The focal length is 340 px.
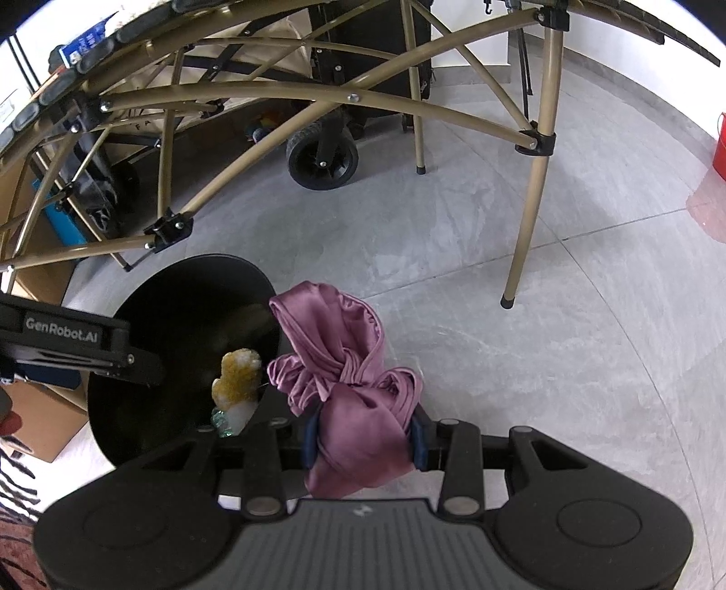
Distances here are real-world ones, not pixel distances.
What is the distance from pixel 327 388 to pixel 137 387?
299mm

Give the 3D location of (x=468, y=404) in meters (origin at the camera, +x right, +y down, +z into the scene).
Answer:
(0.152, 0.113, 0.469)

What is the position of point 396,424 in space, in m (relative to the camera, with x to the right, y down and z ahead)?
(0.011, 0.034, 0.114)

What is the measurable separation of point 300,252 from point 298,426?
61.3cm

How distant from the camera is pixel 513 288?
1.654 feet

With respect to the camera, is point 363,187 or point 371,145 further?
point 371,145

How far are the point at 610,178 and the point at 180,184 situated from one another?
1.36 meters

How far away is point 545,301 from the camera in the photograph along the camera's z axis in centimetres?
53.9

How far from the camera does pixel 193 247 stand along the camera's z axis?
75.0 cm

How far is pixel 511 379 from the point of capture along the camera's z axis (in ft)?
1.57

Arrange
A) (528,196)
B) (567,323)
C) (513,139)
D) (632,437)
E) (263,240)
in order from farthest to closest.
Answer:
(263,240) → (567,323) → (632,437) → (528,196) → (513,139)

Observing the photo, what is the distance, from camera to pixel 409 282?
59.6 cm

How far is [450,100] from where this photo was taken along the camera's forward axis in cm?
102.3

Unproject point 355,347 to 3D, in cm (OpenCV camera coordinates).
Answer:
(-0.4, 1.0, 15.7)

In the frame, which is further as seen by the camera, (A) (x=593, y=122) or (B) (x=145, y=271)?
(A) (x=593, y=122)

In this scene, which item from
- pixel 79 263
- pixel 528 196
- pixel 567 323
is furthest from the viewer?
pixel 79 263

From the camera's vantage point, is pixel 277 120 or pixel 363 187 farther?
pixel 277 120

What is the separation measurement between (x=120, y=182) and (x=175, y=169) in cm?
48.2

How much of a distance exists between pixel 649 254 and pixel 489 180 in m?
0.44

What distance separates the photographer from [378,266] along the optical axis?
24.67 inches

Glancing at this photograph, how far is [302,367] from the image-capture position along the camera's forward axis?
158 millimetres

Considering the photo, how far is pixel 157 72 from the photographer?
0.45m

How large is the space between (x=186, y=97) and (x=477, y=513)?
282 mm
